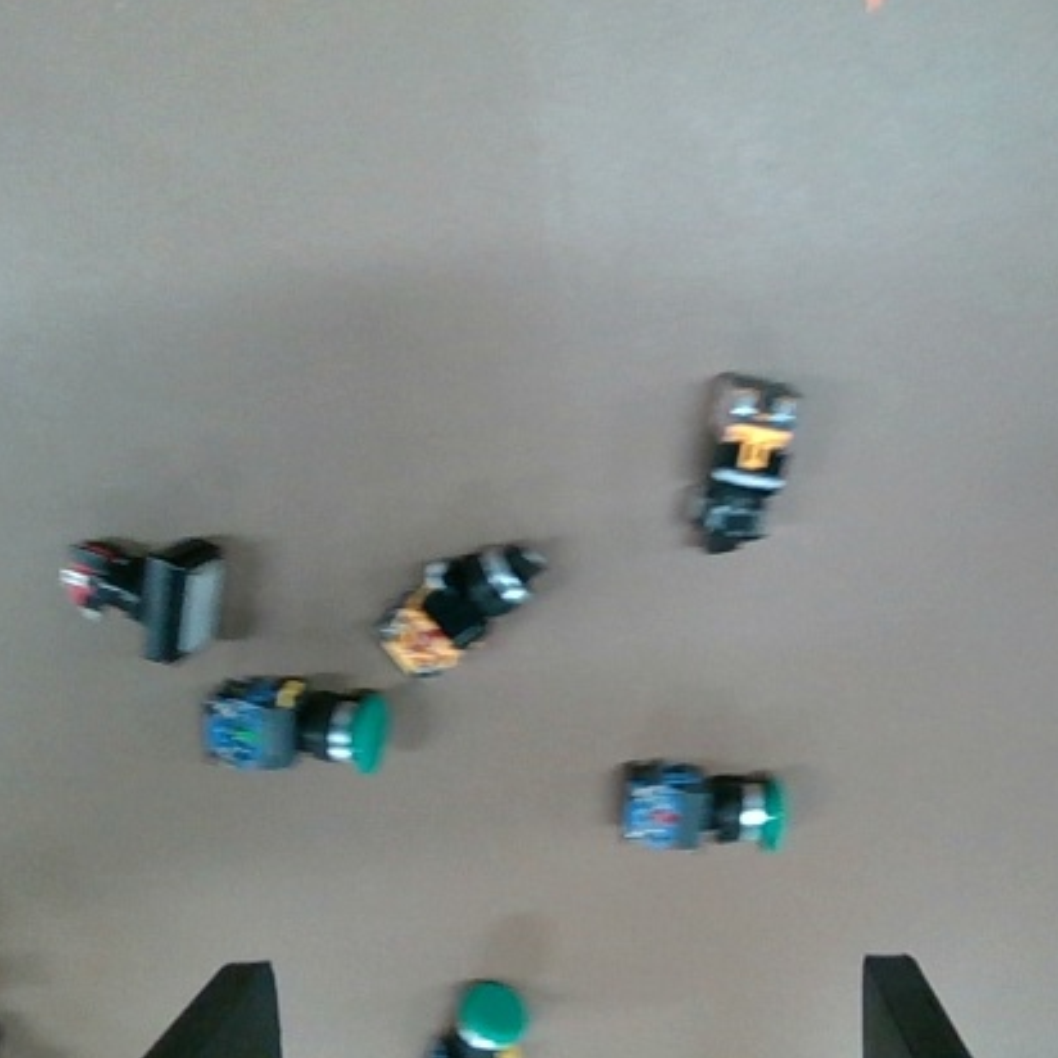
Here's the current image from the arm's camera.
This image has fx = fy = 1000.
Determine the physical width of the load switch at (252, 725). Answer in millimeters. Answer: 38 mm.
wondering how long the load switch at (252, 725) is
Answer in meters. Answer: 0.083 m.
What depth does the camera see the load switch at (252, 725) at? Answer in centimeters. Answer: 45.5 cm.
